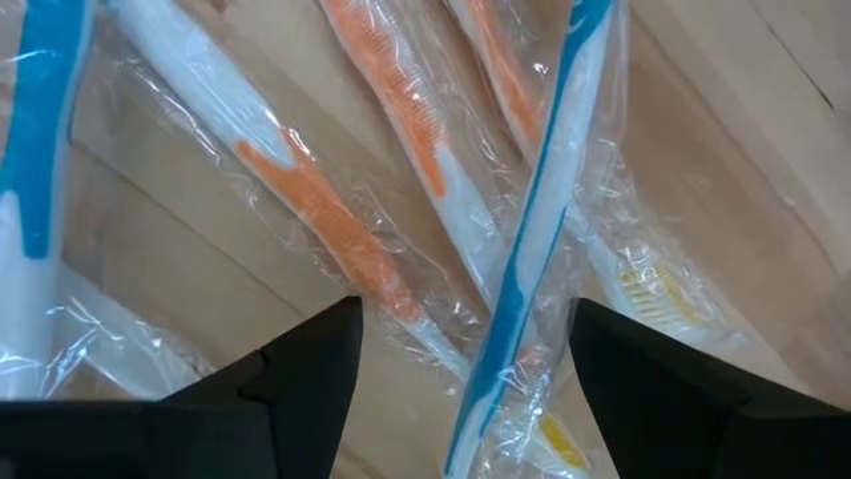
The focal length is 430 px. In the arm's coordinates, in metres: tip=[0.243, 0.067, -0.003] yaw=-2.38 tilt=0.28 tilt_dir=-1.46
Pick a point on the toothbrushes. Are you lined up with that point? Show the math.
Toothbrushes: pixel (533, 253)
Where the gripper would land: (456, 302)
Error right in the picture ≈ 0.014 m
Error up in the picture ≈ 0.017 m
Picture right, in the arm's axes = (cos(yaw), sin(yaw)) = (cos(-2.38), sin(-2.38)) = (-0.724, -0.690)
Picture up, in the arm's axes = (-sin(yaw), cos(yaw)) = (0.690, -0.724)
Move = error right · picture right + error up · picture up = 0.014 · (-0.724, -0.690) + 0.017 · (0.690, -0.724) = (0.002, -0.022) m
New position = tip + move = (0.243, 0.067) + (0.002, -0.022) = (0.245, 0.045) m
Length of the move = √(0.002² + (-0.022)²) = 0.022 m
Lined up (within 0.02 m)? 0.022 ≥ 0.02, so no
